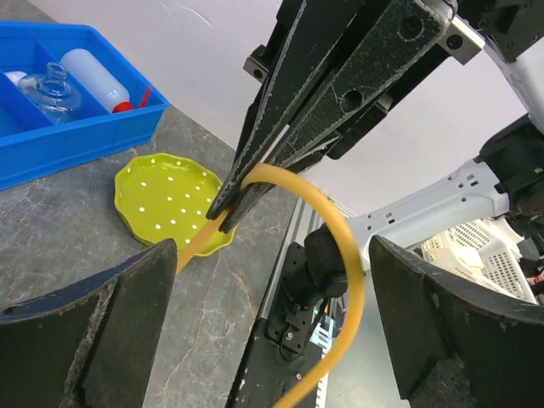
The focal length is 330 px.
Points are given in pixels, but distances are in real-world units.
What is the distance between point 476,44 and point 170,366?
40.5 centimetres

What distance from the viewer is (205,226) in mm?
162

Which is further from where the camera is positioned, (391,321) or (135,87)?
(135,87)

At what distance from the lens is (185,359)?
1.289 feet

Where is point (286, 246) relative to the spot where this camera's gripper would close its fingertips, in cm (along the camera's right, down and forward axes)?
(1.8, 5.8, 46.6)

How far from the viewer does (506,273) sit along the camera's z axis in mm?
960

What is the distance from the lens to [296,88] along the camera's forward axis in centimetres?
13.7

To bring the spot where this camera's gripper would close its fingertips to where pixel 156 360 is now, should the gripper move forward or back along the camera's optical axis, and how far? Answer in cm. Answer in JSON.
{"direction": "forward", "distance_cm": 22.5}

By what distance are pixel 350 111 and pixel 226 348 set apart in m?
0.381

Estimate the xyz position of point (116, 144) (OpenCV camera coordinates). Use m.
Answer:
(-0.246, -0.093, 0.510)

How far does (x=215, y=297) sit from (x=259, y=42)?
46.8cm

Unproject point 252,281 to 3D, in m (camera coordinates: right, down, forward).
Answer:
(-0.038, 0.120, 0.522)

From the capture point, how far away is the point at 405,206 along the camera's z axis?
42.3 cm

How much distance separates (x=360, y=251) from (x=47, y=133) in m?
0.397

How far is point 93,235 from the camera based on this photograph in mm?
423

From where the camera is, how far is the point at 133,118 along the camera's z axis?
486 millimetres

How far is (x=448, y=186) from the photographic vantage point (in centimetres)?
40.3

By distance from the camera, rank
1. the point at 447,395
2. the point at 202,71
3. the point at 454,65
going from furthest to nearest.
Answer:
the point at 202,71 → the point at 454,65 → the point at 447,395

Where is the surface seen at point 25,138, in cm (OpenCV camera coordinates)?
(-27.0, -7.2, 35.5)

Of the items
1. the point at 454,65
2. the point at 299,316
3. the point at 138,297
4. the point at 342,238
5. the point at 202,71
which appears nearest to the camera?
the point at 138,297

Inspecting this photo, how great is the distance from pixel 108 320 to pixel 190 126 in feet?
2.072

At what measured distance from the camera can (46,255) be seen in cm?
37.7

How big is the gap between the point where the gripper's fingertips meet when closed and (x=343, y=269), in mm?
309

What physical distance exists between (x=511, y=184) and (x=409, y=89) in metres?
0.283

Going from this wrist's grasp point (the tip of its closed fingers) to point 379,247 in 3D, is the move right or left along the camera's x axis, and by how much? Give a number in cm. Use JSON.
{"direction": "right", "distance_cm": 4.4}

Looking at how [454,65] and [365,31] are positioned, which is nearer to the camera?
[365,31]

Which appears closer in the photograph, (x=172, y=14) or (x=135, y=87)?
(x=135, y=87)
